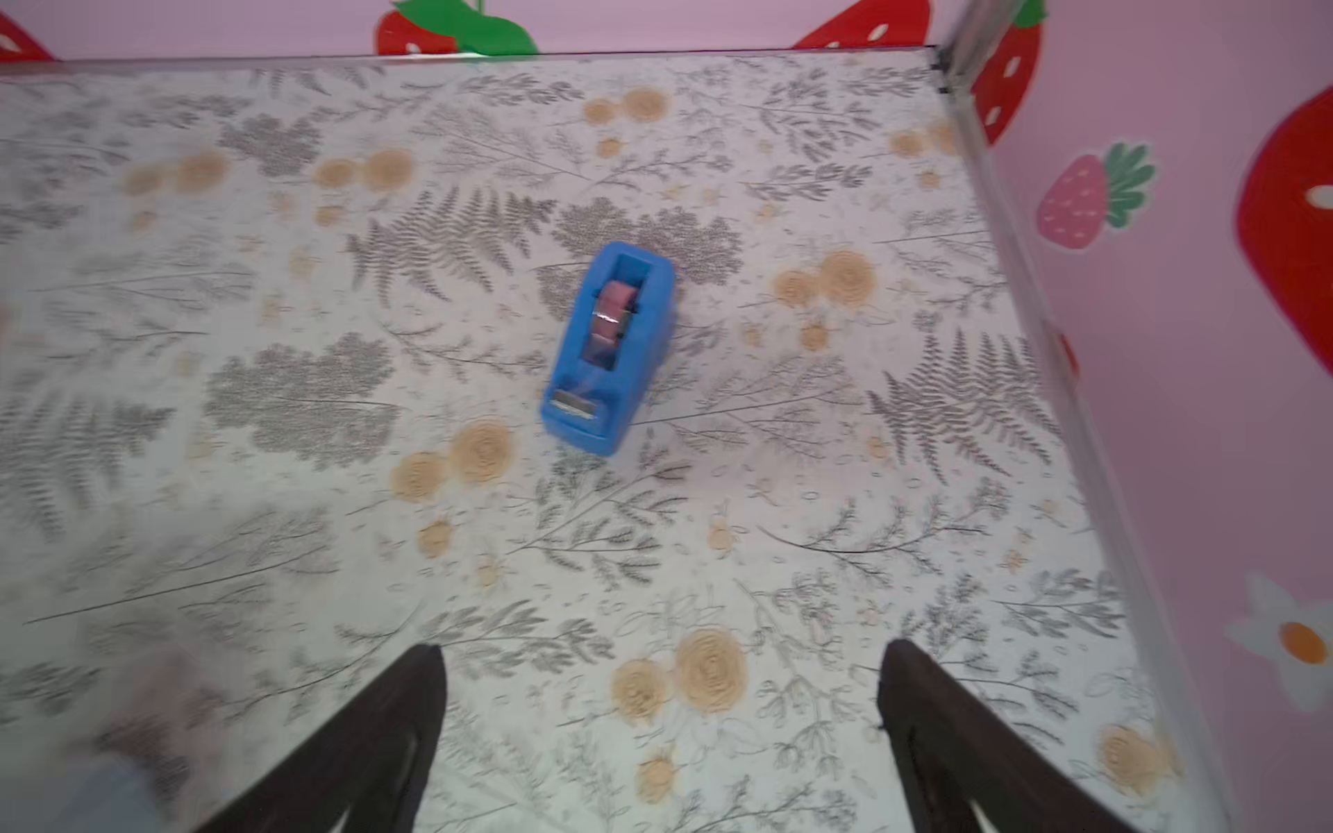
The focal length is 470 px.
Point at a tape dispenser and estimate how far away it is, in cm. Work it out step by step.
Position in the image: (618, 334)
Edges: (578, 447), (646, 251)
Size in pixels = sqrt((646 - 578)**2 + (447 - 251)**2) = 207 px
Real size ~ 11.9 cm
Distance from the camera = focal length * real size / size in pixels = 470 * 11.9 / 207 = 27.0 cm
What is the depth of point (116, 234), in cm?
34.7
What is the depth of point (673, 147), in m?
0.386
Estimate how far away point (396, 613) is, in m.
0.264
